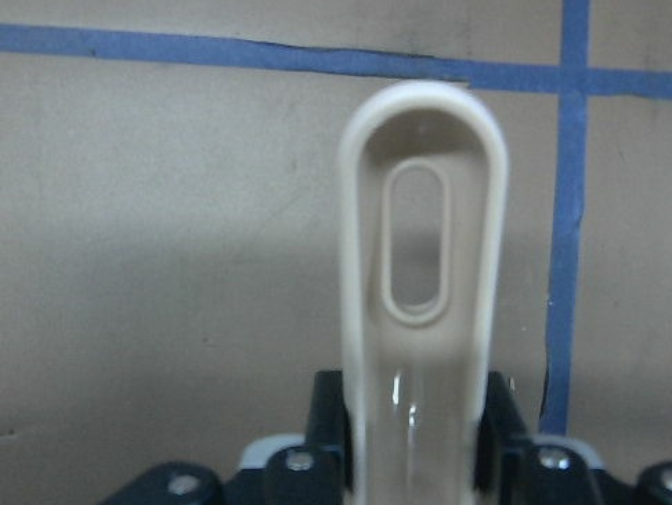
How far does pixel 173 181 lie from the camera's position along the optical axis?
228 millimetres

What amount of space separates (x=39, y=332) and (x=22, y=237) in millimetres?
34

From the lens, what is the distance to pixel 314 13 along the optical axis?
227 millimetres

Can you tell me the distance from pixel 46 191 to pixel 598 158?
193 mm

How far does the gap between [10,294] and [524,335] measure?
18.0cm

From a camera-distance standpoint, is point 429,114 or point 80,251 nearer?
point 429,114

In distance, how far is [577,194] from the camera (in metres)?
0.224

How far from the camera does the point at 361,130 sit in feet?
0.407

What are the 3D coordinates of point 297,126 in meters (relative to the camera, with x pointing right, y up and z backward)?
(-0.013, 0.044, -0.227)

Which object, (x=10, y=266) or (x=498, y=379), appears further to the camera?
(x=10, y=266)

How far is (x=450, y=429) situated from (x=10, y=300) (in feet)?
0.532

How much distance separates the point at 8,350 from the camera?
9.05 inches

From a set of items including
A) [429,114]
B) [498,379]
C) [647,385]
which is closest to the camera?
[429,114]

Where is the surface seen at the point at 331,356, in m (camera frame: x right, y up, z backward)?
(-0.002, -0.036, -0.227)

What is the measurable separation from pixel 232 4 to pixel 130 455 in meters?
0.161

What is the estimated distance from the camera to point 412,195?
0.737 feet

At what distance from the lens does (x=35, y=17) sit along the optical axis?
9.07 inches

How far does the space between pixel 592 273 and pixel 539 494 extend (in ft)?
0.468

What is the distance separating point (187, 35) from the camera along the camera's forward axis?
0.750 ft

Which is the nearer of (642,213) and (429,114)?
(429,114)

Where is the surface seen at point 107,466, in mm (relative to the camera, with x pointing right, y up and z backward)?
(-80, -75, -229)

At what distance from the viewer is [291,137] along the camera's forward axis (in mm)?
227

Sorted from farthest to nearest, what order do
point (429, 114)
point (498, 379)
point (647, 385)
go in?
1. point (647, 385)
2. point (498, 379)
3. point (429, 114)
